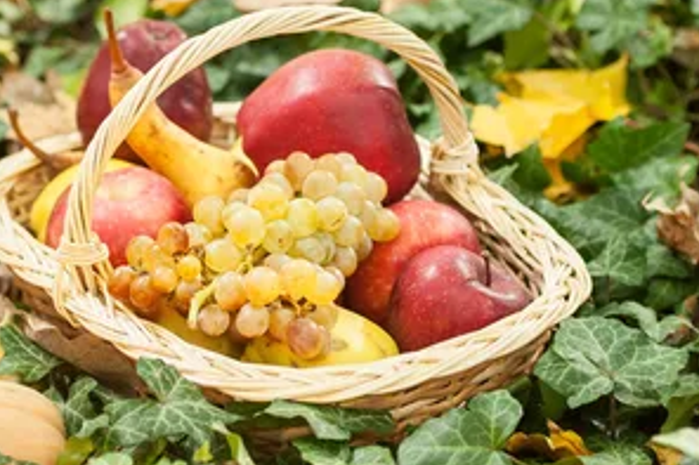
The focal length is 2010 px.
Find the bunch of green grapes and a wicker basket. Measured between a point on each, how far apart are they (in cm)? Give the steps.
Bunch of green grapes: pixel (265, 253), depth ≈ 95.9 cm
Wicker basket: pixel (251, 381), depth ≈ 90.2 cm
Gap in the image plane ≈ 5.6 cm
Depth gap = 95.9 − 90.2 = 5.7 cm
Total distance = √(gap in the image plane² + depth gap²) = √(5.6² + 5.7²) = 8.0 cm
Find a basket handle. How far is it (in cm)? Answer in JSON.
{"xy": [220, 43], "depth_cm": 93.2}
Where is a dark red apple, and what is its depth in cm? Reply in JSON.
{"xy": [334, 116], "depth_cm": 101.3}
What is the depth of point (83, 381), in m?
0.97
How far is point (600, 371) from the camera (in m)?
0.94
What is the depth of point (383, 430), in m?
0.91
